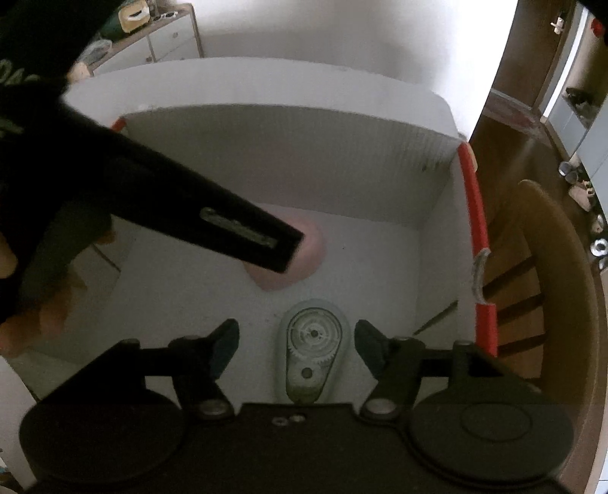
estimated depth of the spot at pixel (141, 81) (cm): 44.8
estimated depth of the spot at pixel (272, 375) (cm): 19.6
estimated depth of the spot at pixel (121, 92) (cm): 43.8
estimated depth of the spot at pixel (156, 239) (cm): 25.3
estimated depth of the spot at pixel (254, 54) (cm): 96.2
